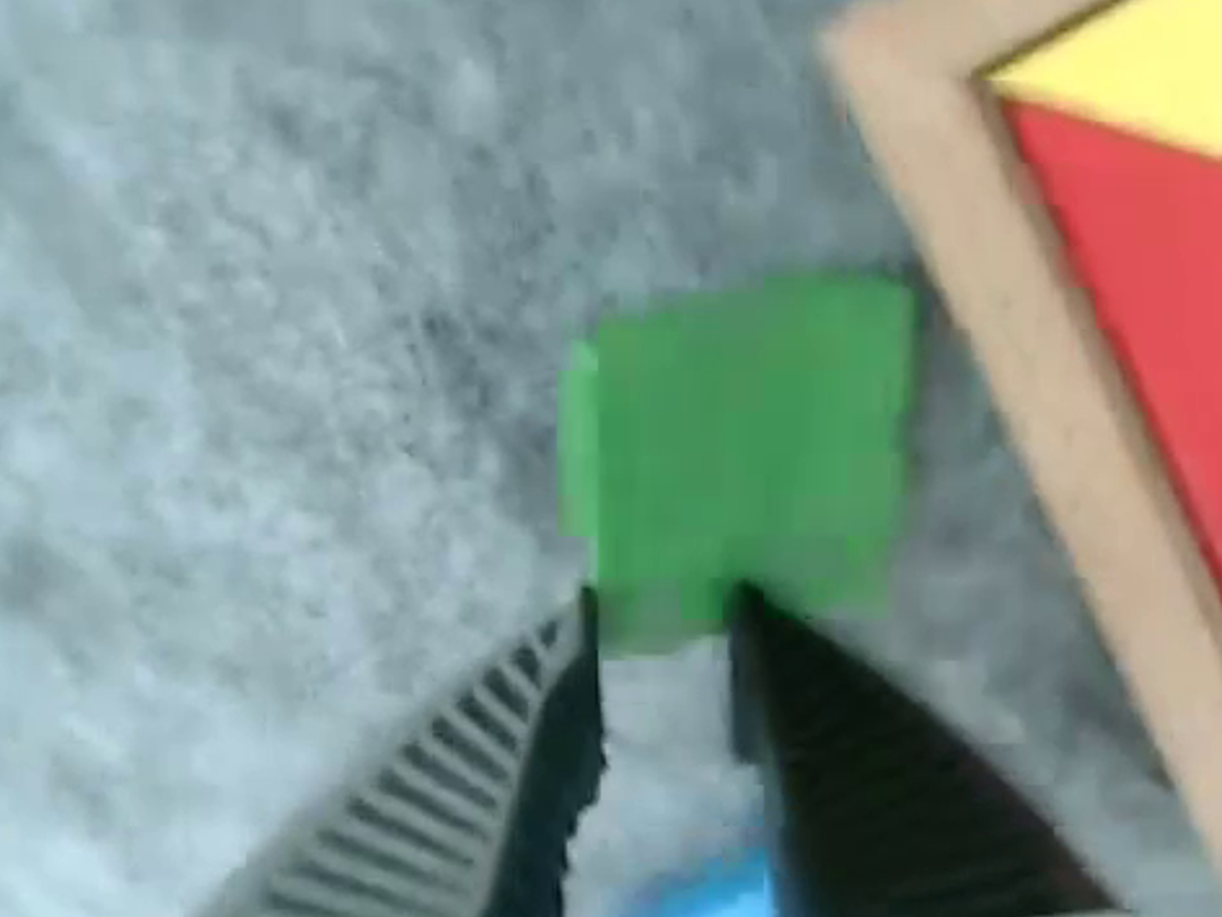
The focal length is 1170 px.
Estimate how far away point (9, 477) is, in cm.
12.3
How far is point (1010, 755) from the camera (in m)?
0.139
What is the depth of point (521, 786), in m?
0.091
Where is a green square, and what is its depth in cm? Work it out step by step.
Position in the image: (731, 420)
Endpoints: (564, 497), (902, 423)
Size in the image = √((902 − 564)² + (497 − 423)²) = 346 px
True size ≈ 3.4 cm
Depth = focal length × true size ÷ size in the image = 1170 × 3.4 ÷ 346 = 11.5 cm
